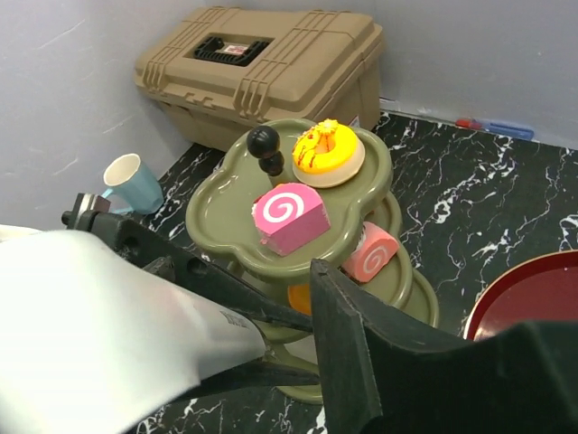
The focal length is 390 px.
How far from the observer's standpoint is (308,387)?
0.495m

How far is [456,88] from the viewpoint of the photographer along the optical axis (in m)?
0.688

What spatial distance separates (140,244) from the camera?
14.9cm

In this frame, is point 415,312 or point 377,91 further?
point 377,91

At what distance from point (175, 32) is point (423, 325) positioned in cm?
83.4

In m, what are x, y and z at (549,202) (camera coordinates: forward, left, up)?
(0.573, -0.363, 0.019)

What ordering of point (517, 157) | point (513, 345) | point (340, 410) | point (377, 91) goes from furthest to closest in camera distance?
point (377, 91)
point (517, 157)
point (340, 410)
point (513, 345)

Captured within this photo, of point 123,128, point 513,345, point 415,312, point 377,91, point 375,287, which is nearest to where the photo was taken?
point 513,345

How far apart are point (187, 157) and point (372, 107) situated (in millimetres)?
417

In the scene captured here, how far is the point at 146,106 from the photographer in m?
0.833

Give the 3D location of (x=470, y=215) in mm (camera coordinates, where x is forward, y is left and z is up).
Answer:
(594, -265, 2)

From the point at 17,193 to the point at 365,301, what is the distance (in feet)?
2.570

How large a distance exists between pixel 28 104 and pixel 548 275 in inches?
32.95

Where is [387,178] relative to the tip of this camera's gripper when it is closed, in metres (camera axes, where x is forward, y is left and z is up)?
(0.200, -0.105, 0.052)

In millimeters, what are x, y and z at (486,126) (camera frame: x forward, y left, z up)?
(688, -333, 154)

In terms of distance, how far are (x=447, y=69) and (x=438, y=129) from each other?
0.101m

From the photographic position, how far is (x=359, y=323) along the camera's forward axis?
0.278 ft

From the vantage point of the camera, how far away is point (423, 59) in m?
0.687

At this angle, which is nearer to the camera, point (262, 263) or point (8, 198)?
point (262, 263)

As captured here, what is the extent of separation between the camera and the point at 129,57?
0.768 m

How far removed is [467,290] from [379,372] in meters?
0.515

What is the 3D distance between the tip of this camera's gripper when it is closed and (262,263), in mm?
180

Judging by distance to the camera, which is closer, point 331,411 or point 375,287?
point 331,411

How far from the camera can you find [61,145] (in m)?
0.717

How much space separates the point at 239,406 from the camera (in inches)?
20.27

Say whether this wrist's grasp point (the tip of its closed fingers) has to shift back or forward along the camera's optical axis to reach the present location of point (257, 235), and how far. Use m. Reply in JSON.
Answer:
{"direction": "forward", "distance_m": 0.210}

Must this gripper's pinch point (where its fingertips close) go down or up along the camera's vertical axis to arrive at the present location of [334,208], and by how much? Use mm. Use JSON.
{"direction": "up", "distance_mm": 27}
